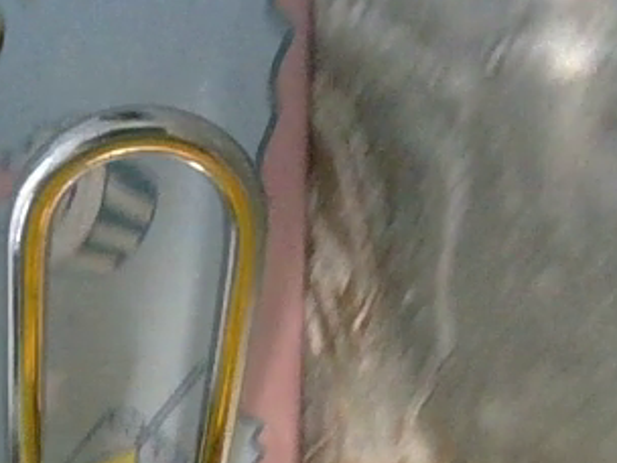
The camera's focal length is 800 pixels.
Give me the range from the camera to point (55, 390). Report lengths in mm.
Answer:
Estimated at 98 mm.
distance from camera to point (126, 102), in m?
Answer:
Approximately 0.088 m.
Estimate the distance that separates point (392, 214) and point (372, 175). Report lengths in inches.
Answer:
Around 0.2 in.
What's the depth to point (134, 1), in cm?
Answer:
8.5 cm.
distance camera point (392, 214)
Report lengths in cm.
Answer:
Around 8.2 cm.
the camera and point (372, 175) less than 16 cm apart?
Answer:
Yes.
